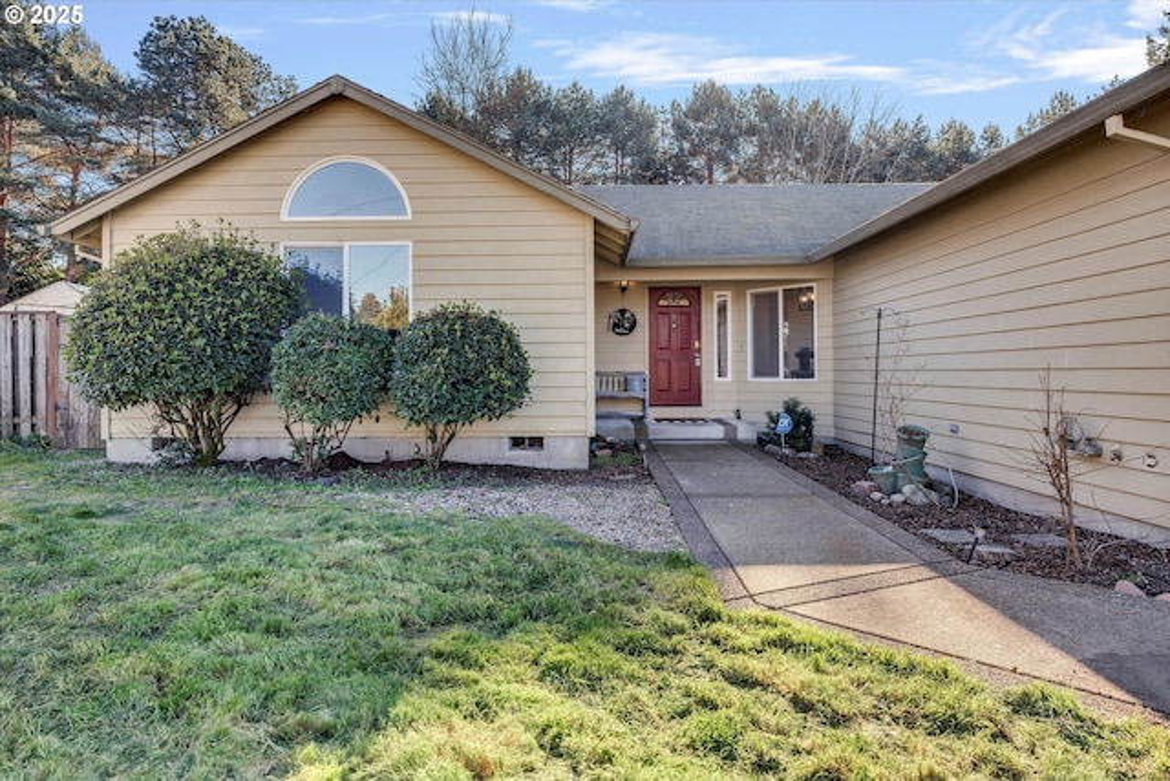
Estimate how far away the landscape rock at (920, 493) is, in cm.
548.8
